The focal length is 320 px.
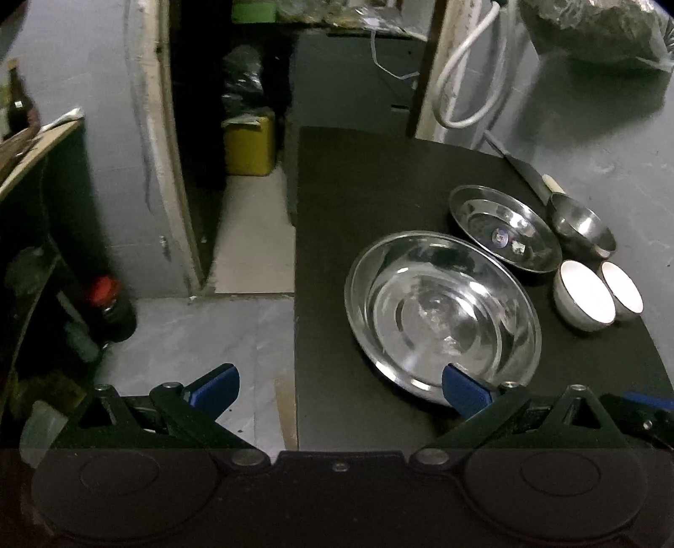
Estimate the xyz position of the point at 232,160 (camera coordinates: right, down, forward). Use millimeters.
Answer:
(-579, -670, 1504)

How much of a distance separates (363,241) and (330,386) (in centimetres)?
14.8

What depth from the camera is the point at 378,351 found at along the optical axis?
21.1 centimetres

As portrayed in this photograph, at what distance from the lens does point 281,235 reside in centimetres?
134.9

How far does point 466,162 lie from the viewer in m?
0.471

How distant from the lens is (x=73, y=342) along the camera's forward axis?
0.738 m

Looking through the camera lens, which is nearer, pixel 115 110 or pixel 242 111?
pixel 115 110

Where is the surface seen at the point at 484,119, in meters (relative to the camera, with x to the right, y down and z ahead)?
(0.368, -0.432, 0.668)

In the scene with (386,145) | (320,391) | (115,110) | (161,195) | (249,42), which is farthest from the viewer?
(249,42)

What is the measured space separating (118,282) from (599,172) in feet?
4.361

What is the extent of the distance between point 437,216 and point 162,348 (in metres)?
0.981

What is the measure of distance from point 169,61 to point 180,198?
0.402m

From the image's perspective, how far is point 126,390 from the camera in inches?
32.11

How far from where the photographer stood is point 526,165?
0.537 m

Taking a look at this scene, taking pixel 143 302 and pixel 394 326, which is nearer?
pixel 394 326

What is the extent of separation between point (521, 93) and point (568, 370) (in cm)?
62.5

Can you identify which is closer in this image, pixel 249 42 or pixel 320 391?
pixel 320 391

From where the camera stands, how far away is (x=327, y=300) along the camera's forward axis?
0.813ft

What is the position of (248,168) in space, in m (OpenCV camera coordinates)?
(-0.503, -0.641, 1.563)

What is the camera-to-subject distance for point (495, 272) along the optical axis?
26.7 cm

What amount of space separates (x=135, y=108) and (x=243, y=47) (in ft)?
3.426

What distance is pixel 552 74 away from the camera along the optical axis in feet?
1.374

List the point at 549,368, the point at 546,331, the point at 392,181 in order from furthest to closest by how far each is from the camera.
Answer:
the point at 392,181 → the point at 546,331 → the point at 549,368
